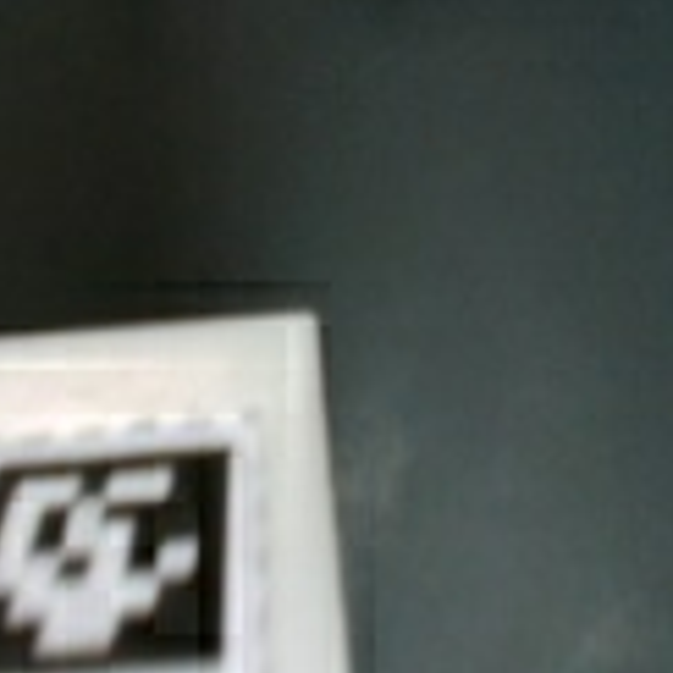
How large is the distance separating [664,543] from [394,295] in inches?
2.21

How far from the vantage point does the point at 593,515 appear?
159 millimetres

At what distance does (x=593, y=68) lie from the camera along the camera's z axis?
0.463 ft

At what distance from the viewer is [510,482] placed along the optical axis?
0.513 feet

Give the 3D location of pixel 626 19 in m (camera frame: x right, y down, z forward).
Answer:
(0.044, -0.027, 0.140)

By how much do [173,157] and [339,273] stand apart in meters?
0.029

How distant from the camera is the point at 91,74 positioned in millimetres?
135

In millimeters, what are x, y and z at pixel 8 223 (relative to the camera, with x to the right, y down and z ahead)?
(-54, -11, 139)

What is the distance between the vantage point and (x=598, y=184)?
145 mm

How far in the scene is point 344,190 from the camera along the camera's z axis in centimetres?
14.2

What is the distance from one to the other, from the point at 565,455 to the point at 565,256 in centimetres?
2.1

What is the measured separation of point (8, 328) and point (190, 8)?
0.044m

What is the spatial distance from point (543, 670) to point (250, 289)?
2.71 inches

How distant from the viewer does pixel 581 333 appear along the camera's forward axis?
0.151 metres

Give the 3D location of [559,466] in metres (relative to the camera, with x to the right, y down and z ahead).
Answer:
(0.039, 0.013, 0.156)

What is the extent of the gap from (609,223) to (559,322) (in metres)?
0.012

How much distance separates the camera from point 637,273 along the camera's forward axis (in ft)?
0.491

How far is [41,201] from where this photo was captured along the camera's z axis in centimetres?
13.9
